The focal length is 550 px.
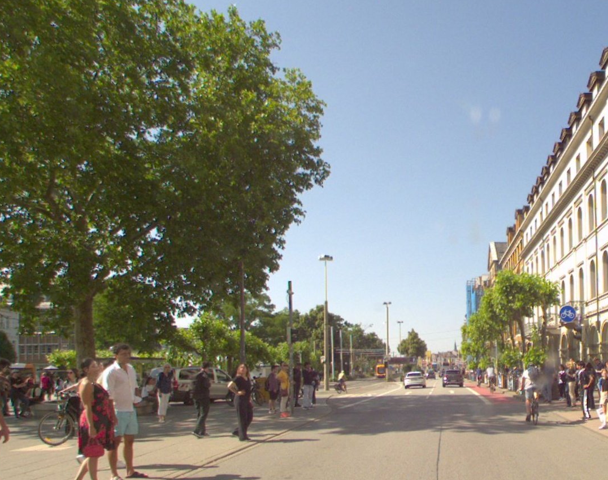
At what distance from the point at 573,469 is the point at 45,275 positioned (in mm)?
18153

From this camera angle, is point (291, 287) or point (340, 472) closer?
point (340, 472)

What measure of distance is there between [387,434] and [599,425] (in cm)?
550

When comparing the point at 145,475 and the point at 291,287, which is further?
the point at 291,287

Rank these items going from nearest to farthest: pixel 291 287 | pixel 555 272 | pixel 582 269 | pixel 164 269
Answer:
pixel 291 287, pixel 164 269, pixel 582 269, pixel 555 272

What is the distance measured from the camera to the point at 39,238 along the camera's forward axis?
20.8 meters

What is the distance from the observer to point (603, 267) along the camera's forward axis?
2781cm

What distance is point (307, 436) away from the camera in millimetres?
12328

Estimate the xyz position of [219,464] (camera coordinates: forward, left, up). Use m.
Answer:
(9.24, 1.41, -3.69)

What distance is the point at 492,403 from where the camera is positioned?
71.2 feet

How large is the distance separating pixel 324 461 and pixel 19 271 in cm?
1543

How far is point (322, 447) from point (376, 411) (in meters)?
8.61

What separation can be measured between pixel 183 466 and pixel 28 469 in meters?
2.49

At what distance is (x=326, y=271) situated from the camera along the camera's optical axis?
5244 centimetres

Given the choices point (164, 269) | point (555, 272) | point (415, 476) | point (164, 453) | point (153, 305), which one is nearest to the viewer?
point (415, 476)

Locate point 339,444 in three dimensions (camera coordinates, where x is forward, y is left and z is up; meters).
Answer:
(10.79, -0.67, -4.05)

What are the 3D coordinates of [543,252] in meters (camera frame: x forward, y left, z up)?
(45.18, -20.61, -0.60)

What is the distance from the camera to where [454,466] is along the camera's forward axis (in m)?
7.74

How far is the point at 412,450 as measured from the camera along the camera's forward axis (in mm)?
9405

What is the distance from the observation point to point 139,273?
71.8 feet

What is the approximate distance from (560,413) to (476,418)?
3203mm

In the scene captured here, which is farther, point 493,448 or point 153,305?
point 153,305

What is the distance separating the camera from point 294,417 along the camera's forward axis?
57.4 ft
